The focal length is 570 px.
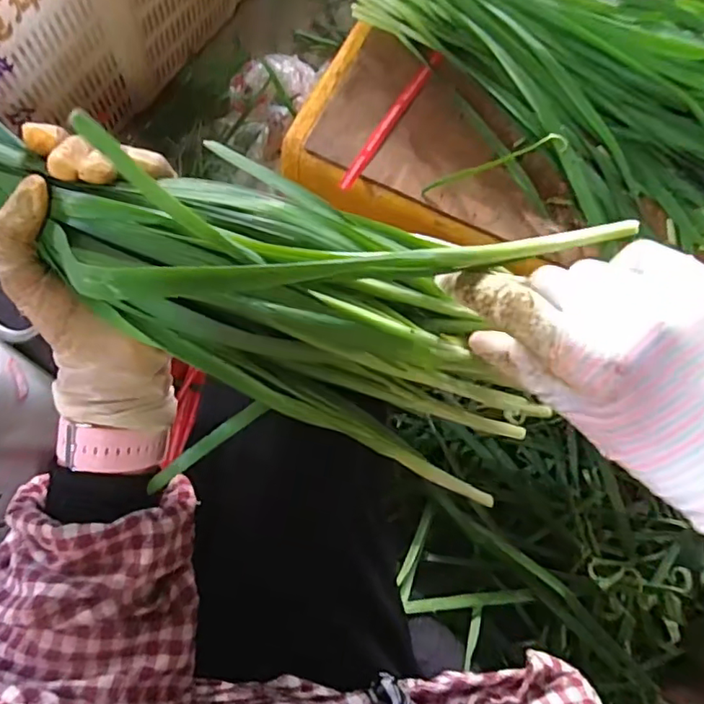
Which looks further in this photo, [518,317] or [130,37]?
[130,37]

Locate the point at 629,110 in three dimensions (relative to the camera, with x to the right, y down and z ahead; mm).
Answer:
(237, -213, 512)

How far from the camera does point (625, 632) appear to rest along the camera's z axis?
23.20 inches

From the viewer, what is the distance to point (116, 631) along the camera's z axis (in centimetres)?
28.3

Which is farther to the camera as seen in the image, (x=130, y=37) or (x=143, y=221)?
(x=130, y=37)

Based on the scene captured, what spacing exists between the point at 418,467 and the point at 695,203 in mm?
389

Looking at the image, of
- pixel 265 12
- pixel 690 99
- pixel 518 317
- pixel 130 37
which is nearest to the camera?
pixel 518 317

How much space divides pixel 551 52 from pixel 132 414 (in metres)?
0.47

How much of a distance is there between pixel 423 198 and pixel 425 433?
246mm

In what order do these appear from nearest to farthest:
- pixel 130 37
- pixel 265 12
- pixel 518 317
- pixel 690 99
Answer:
pixel 518 317 < pixel 690 99 < pixel 130 37 < pixel 265 12

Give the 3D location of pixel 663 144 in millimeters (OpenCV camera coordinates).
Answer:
(265, -183, 516)

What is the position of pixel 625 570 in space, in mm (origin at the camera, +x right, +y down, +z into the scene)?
(241, 193, 571)

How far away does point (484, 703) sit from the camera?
370 millimetres

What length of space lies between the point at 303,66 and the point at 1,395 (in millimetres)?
570

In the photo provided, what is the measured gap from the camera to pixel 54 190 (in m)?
0.25

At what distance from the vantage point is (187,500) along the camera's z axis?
320 millimetres

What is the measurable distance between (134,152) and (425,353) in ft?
0.56

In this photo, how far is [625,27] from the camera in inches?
20.30

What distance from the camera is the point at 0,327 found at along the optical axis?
385 millimetres

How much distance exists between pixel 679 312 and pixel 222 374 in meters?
0.19

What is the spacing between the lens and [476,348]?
0.29 metres

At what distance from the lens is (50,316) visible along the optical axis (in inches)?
10.39

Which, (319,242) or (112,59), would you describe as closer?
(319,242)
